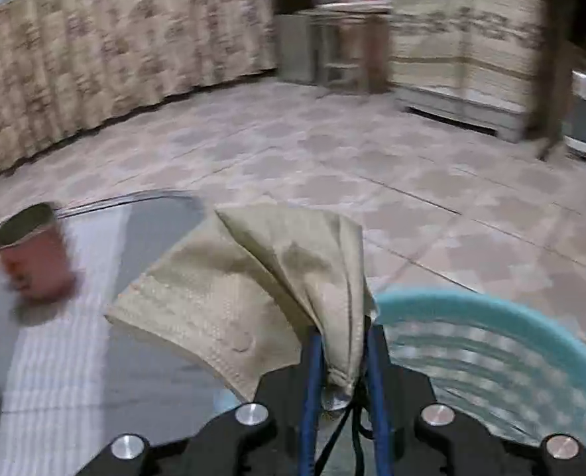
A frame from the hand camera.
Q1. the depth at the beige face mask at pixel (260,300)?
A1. 5.1 inches

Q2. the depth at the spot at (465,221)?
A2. 47.3 inches

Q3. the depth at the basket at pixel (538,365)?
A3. 9.4 inches

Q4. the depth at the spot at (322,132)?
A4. 74.1 inches

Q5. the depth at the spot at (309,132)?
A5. 74.5 inches

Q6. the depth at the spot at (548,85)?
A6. 62.7 inches

